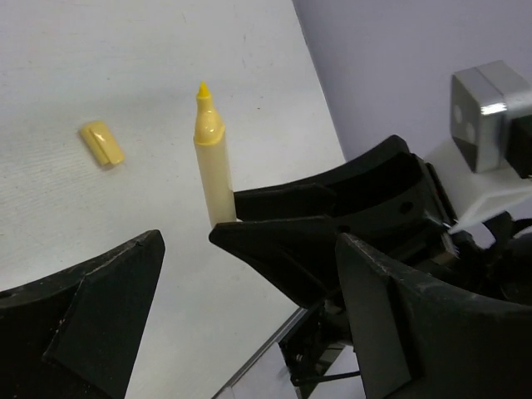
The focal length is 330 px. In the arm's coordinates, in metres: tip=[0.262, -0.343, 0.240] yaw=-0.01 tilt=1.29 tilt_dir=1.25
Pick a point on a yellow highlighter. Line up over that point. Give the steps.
Yellow highlighter: pixel (209, 133)
Going straight down, the gripper lands at: (82, 264)
Error right in the picture ~ -0.018 m, after correcting for the viewing angle (in raw pixels, the point is right of the landing spot)
Error up in the picture ~ 0.051 m
Picture right, in the arm's axes = (cos(yaw), sin(yaw)) = (cos(-0.01), sin(-0.01)) = (1.000, -0.010)
Picture up, in the arm's axes = (-sin(yaw), cos(yaw)) = (0.010, 1.000)
Move = error right * picture right + error up * picture up = -0.018 * (1.000, -0.010) + 0.051 * (0.010, 1.000) = (-0.017, 0.051) m
Goal = tip + move = (0.262, -0.343) + (-0.017, 0.051) = (0.245, -0.292) m
Distance to move = sqrt((-0.017)**2 + 0.051**2) = 0.054 m
Lined up before moving (within 0.02 m)? 0.054 >= 0.02, so no
